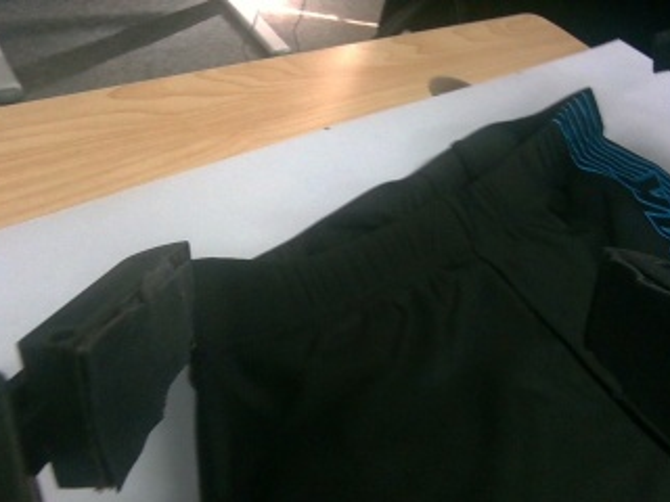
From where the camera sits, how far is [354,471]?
0.458 ft

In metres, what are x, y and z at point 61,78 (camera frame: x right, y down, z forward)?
(-0.682, -0.432, 1.152)

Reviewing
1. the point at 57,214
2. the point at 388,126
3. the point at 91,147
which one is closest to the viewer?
the point at 57,214

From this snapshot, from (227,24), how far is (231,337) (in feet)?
5.137

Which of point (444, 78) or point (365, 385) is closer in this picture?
point (365, 385)

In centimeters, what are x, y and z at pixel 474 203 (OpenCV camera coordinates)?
(6.7, -2.3, 21.7)

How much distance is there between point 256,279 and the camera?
0.542ft

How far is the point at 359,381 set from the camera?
0.517ft

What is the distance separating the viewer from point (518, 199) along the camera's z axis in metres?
0.227

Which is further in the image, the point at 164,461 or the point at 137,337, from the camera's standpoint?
the point at 164,461

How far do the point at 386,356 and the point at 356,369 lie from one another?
12 mm

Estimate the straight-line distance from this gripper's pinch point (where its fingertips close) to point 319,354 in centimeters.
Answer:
5.9

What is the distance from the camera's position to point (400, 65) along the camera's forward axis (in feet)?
1.187

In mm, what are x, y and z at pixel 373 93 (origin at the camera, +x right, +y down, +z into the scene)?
(28, -114, 328)

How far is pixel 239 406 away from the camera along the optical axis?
0.146 metres

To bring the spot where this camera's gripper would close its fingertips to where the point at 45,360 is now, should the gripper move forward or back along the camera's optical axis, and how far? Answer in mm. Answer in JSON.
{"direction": "back", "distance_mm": 52}

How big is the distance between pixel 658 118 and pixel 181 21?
1.440m

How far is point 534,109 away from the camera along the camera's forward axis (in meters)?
0.325

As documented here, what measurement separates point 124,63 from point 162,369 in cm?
138.5

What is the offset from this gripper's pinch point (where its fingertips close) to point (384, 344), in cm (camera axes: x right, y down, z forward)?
(0.5, 2.7, 5.4)

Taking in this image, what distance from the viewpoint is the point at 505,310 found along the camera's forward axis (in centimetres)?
18.7

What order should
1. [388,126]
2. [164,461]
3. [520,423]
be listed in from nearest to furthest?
[164,461], [520,423], [388,126]

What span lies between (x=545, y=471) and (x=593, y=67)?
0.384m

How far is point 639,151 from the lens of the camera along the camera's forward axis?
1.055 ft

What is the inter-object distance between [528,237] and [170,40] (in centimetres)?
142.4

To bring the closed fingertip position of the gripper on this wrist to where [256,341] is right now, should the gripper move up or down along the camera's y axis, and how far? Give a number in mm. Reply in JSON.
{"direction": "down", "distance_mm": 24}
